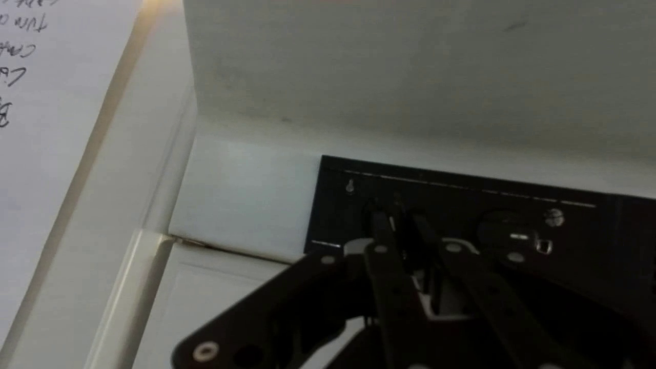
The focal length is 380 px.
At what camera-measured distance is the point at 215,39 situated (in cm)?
16.5

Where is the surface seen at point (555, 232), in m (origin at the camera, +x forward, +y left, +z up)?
(0.162, -0.097, -0.020)

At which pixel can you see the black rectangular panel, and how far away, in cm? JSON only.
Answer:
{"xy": [462, 202], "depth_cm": 17.3}

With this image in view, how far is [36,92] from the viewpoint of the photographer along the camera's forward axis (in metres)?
0.258

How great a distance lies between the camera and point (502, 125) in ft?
0.529

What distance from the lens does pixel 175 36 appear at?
0.259 metres

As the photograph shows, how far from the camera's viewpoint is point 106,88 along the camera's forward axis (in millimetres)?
250

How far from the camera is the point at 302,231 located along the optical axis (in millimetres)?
190

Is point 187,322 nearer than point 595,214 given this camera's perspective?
No

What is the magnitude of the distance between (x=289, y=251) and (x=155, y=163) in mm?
107

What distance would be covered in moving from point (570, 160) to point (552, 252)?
42 mm

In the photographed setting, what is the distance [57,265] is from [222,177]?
0.113m

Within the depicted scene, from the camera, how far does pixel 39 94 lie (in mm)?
257

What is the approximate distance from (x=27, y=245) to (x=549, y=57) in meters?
0.286

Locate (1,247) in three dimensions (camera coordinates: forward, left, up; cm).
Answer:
(22.7, 19.8, -3.6)

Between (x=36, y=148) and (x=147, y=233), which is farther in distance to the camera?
(x=36, y=148)

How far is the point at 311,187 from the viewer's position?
7.56 inches

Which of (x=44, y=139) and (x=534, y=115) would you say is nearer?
(x=534, y=115)
